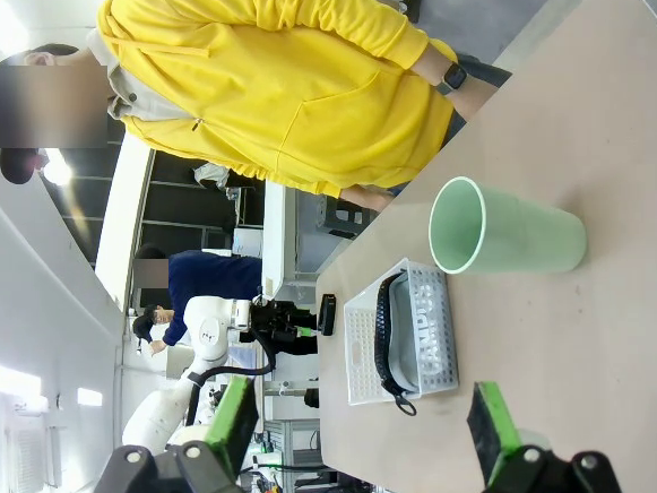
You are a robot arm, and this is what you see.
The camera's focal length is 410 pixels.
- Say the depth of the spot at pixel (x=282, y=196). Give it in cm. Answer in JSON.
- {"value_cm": 218}
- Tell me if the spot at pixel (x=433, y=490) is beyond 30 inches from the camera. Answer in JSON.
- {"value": false}
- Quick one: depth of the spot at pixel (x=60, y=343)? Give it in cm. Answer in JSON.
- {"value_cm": 305}
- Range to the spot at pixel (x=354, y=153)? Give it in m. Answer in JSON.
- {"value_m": 0.76}
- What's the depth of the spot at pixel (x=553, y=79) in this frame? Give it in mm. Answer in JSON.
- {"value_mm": 425}
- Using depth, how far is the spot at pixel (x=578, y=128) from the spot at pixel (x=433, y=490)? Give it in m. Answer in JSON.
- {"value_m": 0.58}
